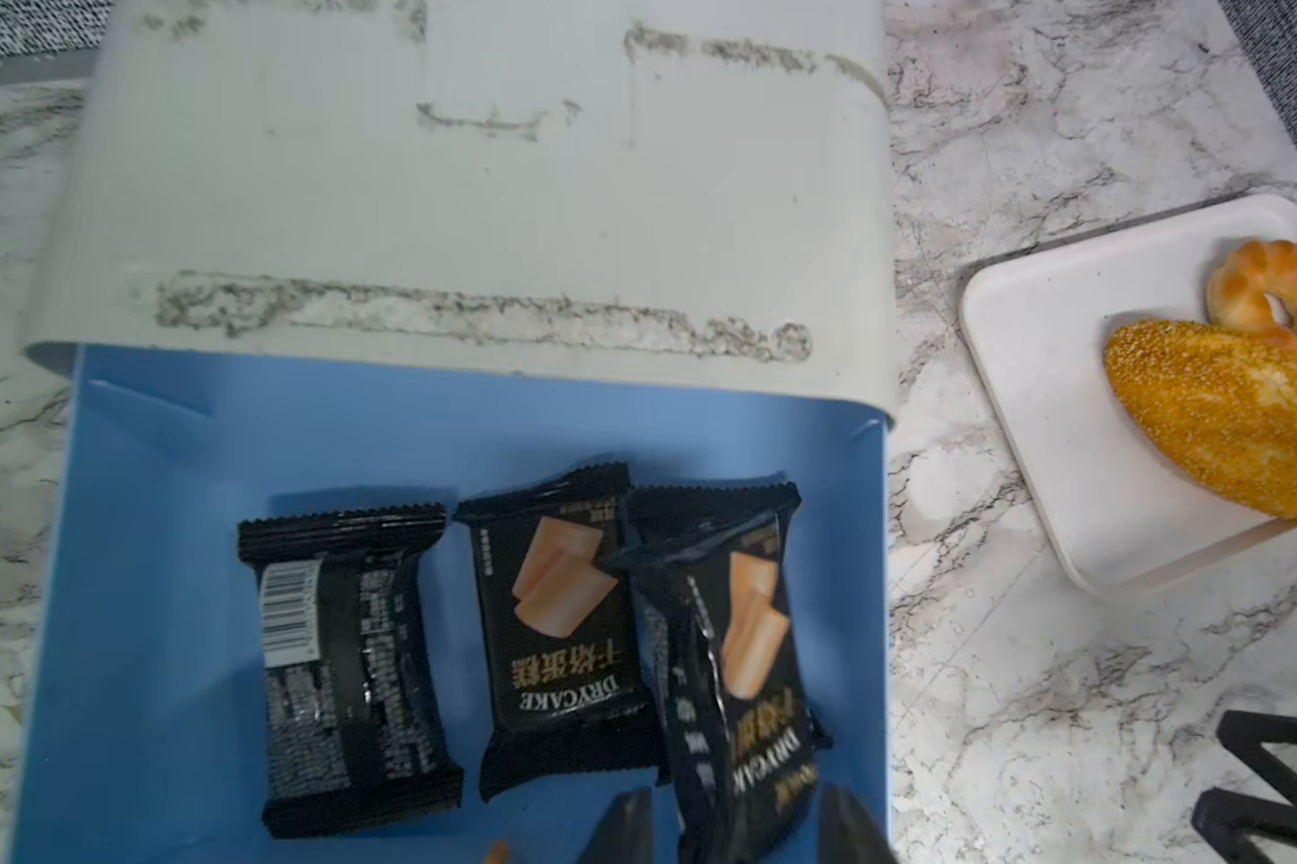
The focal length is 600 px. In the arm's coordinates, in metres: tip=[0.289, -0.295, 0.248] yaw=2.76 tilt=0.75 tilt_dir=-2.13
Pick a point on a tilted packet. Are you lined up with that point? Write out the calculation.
Tilted packet: at (689, 679)
Going straight down, the gripper lands at: (695, 769)
Offset right in the picture ≈ -0.001 m
Offset up in the picture ≈ 0.019 m
Picture right, in the arm's axes = (cos(yaw), sin(yaw)) = (cos(2.76), sin(2.76)) = (-0.928, 0.372)
Picture up, in the arm's axes = (-sin(yaw), cos(yaw)) = (-0.372, -0.928)
Move = offset right × picture right + offset up × picture up = -0.001 × (-0.928, 0.372) + 0.019 × (-0.372, -0.928) = (-0.006, -0.018) m
Target = tip + move = (0.289, -0.295) + (-0.006, -0.018) = (0.283, -0.313) m
Length of the move = √((-0.006)² + (-0.018)²) = 0.019 m
Lined up (within 0.02 m)? 0.019 < 0.02, so yes
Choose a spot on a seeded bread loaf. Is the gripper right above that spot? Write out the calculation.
Seeded bread loaf: at (1232, 427)
Going straight down, the gripper lands at: (695, 769)
Offset right in the picture ≈ 0.330 m
Offset up in the picture ≈ 0.144 m
Picture right, in the arm's axes = (cos(yaw), sin(yaw)) = (cos(2.76), sin(2.76)) = (-0.928, 0.372)
Picture up, in the arm's axes = (-sin(yaw), cos(yaw)) = (-0.372, -0.928)
Move = offset right × picture right + offset up × picture up = 0.330 × (-0.928, 0.372) + 0.144 × (-0.372, -0.928) = (-0.360, -0.011) m
Target = tip + move = (0.289, -0.295) + (-0.360, -0.011) = (-0.071, -0.306) m
Length of the move = √((-0.360)² + (-0.011)²) = 0.360 m
Lined up (within 0.02 m)? 0.360 ≥ 0.02, so no
